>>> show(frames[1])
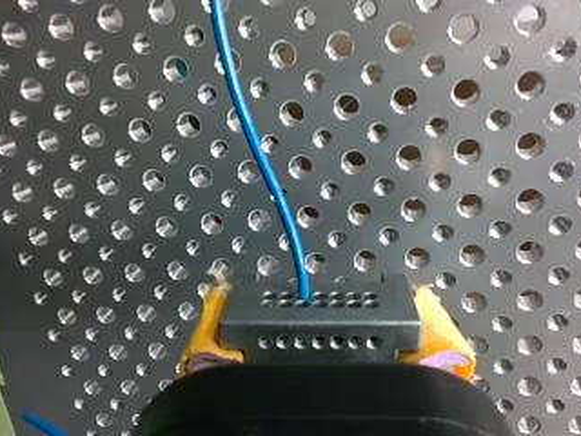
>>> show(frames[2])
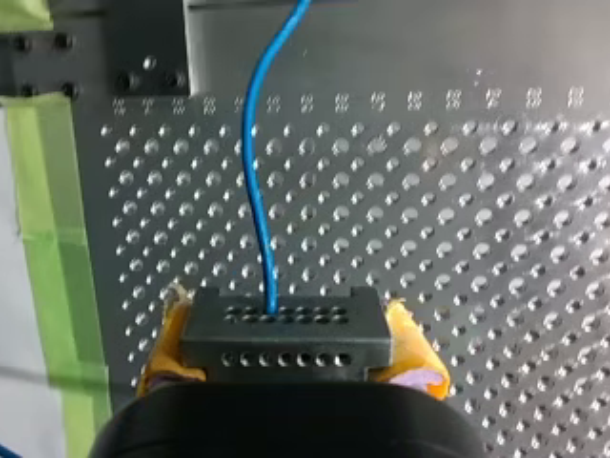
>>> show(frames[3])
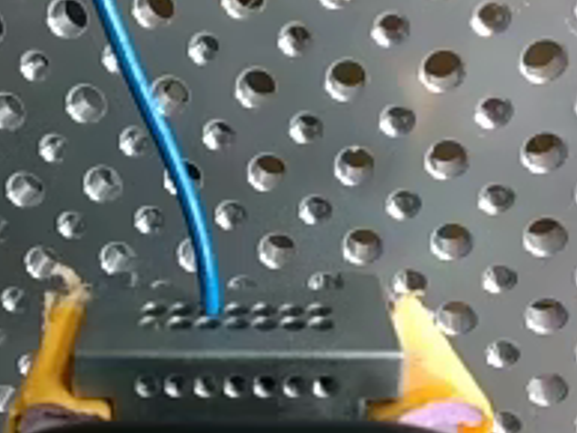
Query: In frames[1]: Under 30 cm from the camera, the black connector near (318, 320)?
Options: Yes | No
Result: Yes
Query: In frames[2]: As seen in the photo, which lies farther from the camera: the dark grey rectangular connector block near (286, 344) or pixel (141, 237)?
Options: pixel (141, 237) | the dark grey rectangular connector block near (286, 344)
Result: pixel (141, 237)
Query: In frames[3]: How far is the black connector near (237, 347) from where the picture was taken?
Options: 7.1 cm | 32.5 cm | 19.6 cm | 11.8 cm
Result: 11.8 cm
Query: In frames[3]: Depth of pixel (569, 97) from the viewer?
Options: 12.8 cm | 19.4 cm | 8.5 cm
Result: 19.4 cm
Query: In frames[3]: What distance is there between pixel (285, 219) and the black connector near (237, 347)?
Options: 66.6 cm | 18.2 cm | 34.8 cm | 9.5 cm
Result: 9.5 cm
